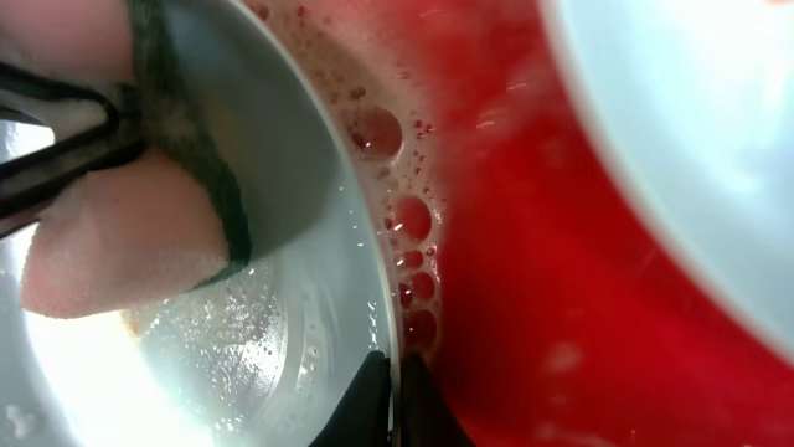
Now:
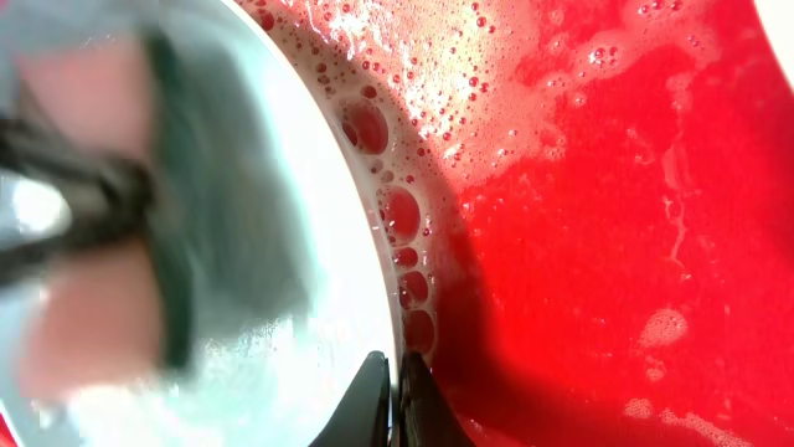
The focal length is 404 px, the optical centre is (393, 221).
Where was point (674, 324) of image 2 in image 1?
[570, 354]
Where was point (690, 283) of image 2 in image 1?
[580, 317]
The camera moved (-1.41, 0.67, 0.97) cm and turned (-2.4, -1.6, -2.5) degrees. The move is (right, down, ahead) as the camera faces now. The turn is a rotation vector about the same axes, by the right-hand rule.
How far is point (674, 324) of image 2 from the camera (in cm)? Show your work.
Same point in image 1: (570, 354)
Lens distortion: small
Without the rotation = (570, 354) rotated by (2.4, 1.6, 2.5) degrees = (576, 345)
Parallax in x = 576 - 674 = -98 px
Pixels from centre = 576 - 393 = 183 px
Depth = (focal length · move right - pixels from centre · move ahead) / parallax = (404 · (-1.41) - 183 · 0.97) / (-98) = (-569.64 - 177.51) / (-98) = -747.15 / (-98) = 7.6 cm
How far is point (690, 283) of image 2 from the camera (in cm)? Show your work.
Same point in image 1: (580, 317)
Lens distortion: small
Without the rotation = (580, 317) rotated by (2.4, 1.6, 2.5) degrees = (588, 309)
Parallax in x = 588 - 690 = -102 px
Pixels from centre = 588 - 393 = 195 px
Depth = (focal length · move right - pixels from centre · move ahead) / parallax = (404 · (-1.41) - 195 · 0.97) / (-102) = (-569.64 - 189.15) / (-102) = -758.79 / (-102) = 7.4 cm
